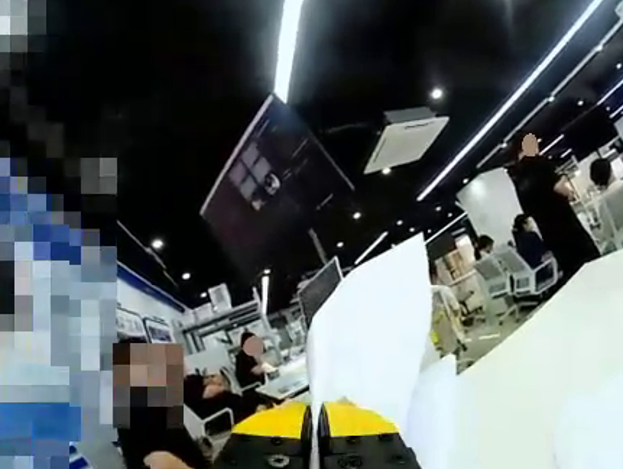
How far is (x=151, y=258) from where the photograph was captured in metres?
3.931

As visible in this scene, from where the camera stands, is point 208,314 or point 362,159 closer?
point 362,159

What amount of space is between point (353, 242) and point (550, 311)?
16.250 ft

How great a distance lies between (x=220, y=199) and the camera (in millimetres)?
1043

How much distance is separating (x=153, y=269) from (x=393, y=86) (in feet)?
12.873

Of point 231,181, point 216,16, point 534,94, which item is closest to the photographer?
point 231,181

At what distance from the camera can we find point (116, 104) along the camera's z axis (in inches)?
72.72

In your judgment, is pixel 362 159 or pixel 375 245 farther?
pixel 375 245

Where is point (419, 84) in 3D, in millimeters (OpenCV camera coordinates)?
(1168, -1669, 2905)

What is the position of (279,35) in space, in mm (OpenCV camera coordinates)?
(-191, -1217, 1559)

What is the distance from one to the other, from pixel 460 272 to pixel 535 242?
7.053 ft

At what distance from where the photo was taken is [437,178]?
4887 mm

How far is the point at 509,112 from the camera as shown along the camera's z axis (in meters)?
3.796

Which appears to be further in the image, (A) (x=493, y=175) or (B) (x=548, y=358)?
(A) (x=493, y=175)

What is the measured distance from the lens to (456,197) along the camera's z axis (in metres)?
5.409

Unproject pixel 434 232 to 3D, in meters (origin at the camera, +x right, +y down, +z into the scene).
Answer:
(2.239, -0.073, 5.251)

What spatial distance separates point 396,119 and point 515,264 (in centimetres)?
194.2

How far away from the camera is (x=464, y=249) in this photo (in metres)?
4.756

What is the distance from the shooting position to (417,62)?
2.599m

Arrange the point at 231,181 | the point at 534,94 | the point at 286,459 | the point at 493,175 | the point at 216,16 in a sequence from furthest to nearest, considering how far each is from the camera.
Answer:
1. the point at 493,175
2. the point at 534,94
3. the point at 216,16
4. the point at 231,181
5. the point at 286,459

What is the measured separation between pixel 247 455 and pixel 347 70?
2.909 metres

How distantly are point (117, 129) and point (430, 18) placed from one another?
2.848 metres

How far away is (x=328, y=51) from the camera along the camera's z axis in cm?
223.4
